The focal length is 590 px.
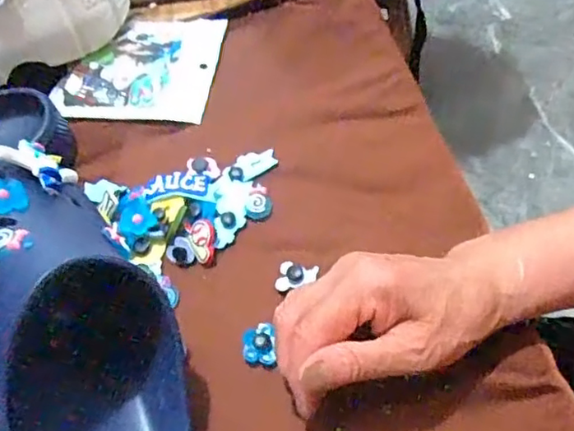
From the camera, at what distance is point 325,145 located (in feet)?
1.433

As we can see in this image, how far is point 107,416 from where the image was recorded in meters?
0.297

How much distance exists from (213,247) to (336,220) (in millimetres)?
84

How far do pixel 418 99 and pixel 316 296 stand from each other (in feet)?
0.699

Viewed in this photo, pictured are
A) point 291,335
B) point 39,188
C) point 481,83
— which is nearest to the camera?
point 291,335

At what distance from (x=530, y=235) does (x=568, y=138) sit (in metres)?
1.003

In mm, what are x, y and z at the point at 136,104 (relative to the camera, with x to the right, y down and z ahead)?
(-123, -91, 478)

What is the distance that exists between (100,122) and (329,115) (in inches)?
7.37

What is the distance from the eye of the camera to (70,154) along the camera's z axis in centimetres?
45.9

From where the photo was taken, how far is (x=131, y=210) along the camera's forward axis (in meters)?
0.401

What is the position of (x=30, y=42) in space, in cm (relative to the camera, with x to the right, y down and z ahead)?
(-21.2, -14.3, 48.0)

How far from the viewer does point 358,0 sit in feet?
1.700

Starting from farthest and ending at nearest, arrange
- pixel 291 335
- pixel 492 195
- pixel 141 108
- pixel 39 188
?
pixel 492 195 → pixel 141 108 → pixel 39 188 → pixel 291 335

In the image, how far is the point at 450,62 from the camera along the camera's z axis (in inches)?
55.42

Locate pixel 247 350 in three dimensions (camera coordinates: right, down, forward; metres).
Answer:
(-0.023, 0.079, 0.341)

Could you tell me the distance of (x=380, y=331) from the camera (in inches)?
11.19

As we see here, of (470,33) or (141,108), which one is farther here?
(470,33)

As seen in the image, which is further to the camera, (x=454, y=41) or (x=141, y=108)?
(x=454, y=41)

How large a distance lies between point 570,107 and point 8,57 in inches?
44.91

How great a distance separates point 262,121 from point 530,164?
2.907 ft

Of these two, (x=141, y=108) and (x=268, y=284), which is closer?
(x=268, y=284)

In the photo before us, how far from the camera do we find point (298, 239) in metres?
0.390

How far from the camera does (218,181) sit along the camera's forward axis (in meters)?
0.419
